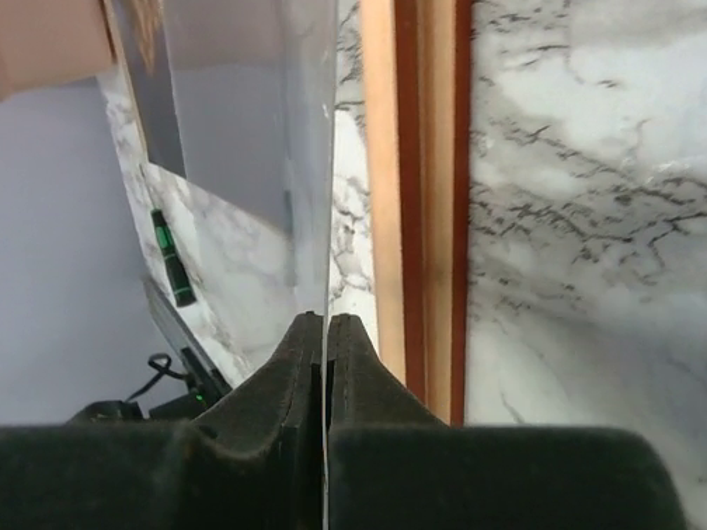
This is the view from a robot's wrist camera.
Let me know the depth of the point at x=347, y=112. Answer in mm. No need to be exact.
The picture puts the point at x=347, y=112 at a depth of 191 millimetres.

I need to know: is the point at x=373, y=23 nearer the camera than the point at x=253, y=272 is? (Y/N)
Y

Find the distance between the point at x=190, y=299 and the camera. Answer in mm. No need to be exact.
Along the camera's viewing axis, the point at x=190, y=299 is 514 millimetres out.

